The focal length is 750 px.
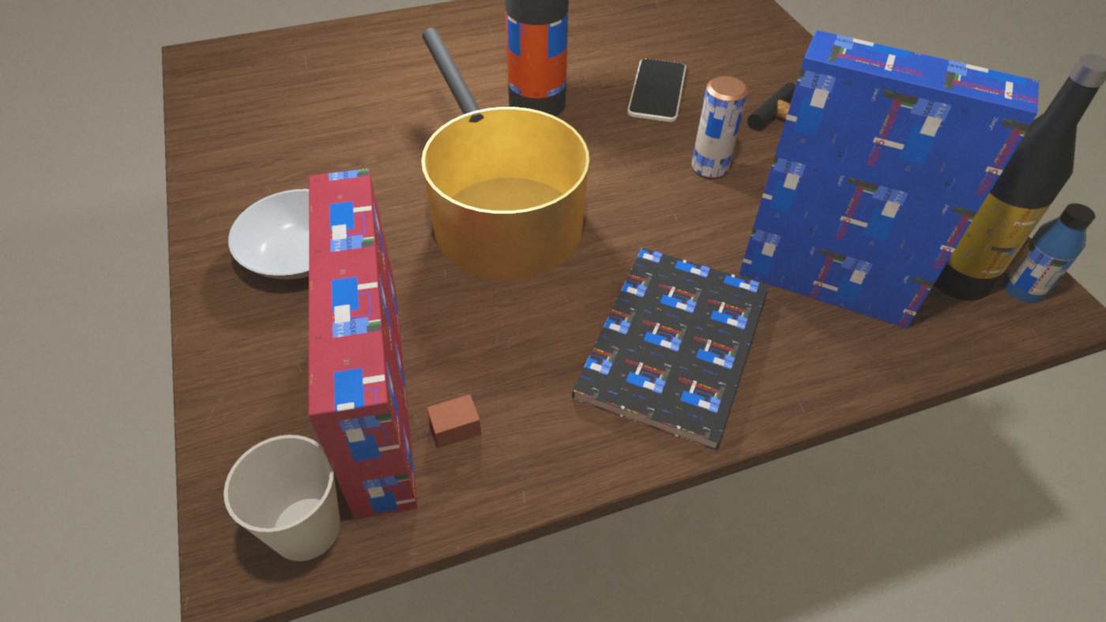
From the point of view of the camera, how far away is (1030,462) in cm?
162.1

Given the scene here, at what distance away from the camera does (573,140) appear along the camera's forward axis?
3.080 ft

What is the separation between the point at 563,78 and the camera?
1105mm

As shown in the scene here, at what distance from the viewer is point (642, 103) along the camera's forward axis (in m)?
1.150

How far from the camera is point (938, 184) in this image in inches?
28.93

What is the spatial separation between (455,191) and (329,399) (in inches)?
19.24

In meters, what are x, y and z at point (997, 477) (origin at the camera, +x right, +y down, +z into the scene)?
(0.953, 0.356, 1.598)

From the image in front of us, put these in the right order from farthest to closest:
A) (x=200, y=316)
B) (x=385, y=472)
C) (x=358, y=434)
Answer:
1. (x=200, y=316)
2. (x=385, y=472)
3. (x=358, y=434)

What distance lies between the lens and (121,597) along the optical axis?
1.409 m

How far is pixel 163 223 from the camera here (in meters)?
2.060

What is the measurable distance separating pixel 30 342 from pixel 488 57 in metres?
1.368

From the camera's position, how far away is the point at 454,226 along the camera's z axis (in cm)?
87.5

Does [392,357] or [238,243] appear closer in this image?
[392,357]

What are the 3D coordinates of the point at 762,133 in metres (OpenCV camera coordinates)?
(0.315, -0.268, 1.121)

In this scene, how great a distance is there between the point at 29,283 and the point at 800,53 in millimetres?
1913

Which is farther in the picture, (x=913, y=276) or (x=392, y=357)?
(x=913, y=276)

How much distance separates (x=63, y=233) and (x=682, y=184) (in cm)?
180.9

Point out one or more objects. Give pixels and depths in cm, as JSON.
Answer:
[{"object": "pot", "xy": [503, 179], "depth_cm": 103.7}, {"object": "box", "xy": [882, 173], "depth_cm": 75.2}]
